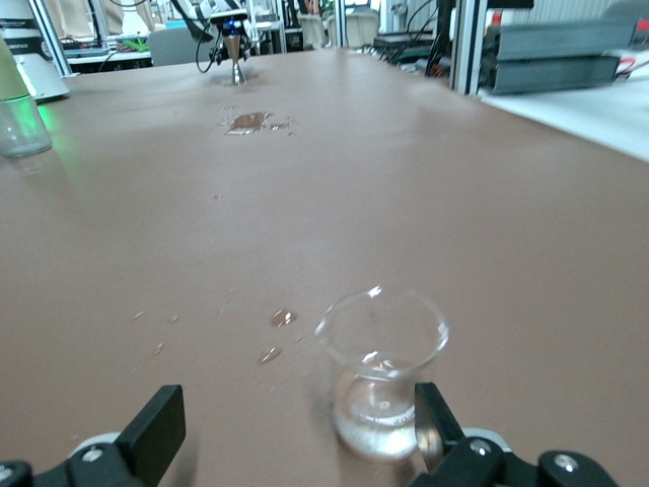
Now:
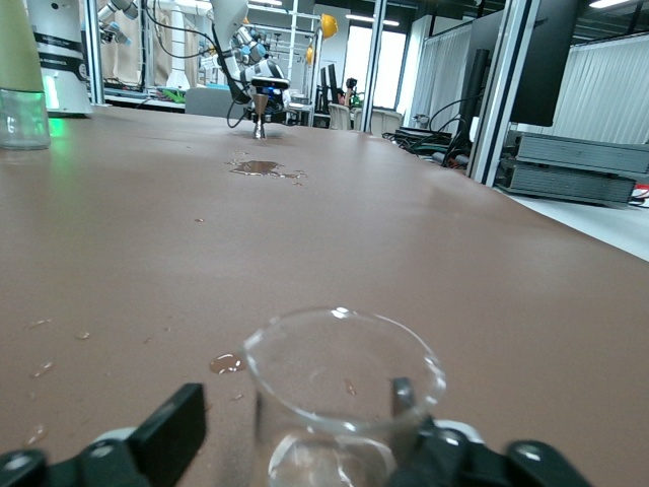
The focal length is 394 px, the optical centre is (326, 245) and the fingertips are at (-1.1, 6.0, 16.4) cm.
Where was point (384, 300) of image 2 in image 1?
[393, 241]
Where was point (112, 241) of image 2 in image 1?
[155, 234]
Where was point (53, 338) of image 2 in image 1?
[153, 325]
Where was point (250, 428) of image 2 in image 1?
[322, 368]
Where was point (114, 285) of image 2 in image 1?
[175, 273]
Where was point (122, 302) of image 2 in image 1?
[188, 287]
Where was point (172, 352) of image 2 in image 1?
[241, 318]
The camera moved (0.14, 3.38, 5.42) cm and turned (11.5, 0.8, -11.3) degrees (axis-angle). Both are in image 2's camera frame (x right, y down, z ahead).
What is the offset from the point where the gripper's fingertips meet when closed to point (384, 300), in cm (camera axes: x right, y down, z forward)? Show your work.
In image 1: (393, 241)
Lens distortion: small
With the camera's turn undone = (393, 241) rotated by (-11.5, -0.8, 11.3) degrees = (380, 333)
Disparity in y = 333 - 300 = 33 px
Pixels from centre = 333 - 245 = 88 px
Depth = (focal length · move down - pixels from centre · move ahead) / disparity = (394 · 3.38 - 88 · 5.42) / 33 = (1331.72 - 476.96) / 33 = 854.76 / 33 = 25.9 cm
Right of the camera = (x - centre x) · depth / focal length = (384 - 326) · 25.9 / 394 = 3.8 cm
Down from the camera = (y - centre y) · depth / focal length = (300 - 245) · 25.9 / 394 = 3.6 cm
From the fingertips = (right, down, depth) - fingertips = (3.8, 3.6, 25.9) - (-1.1, 6.0, 16.4) = (4.9, -2.4, 9.5) cm
Between the fingers? no
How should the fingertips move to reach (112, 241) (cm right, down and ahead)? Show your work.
In image 1: (155, 234)
Lens distortion: small
With the camera's turn undone = (155, 234) rotated by (-11.5, -0.8, 11.3) degrees = (145, 279)
Disparity in y = 279 - 241 = 38 px
Pixels from centre = 279 - 245 = 34 px
Depth = (focal length · move down - pixels from centre · move ahead) / disparity = (394 · 3.38 - 34 · 5.42) / 38 = (1331.72 - 184.28) / 38 = 1147.44 / 38 = 30.2 cm
Right of the camera ≈ -16.6 cm
Down from the camera ≈ -0.2 cm
From the fingertips = (right, down, depth) - fingertips = (-16.6, -0.2, 30.2) - (-1.1, 6.0, 16.4) = (-15.5, -6.2, 13.8) cm
Between the fingers? no
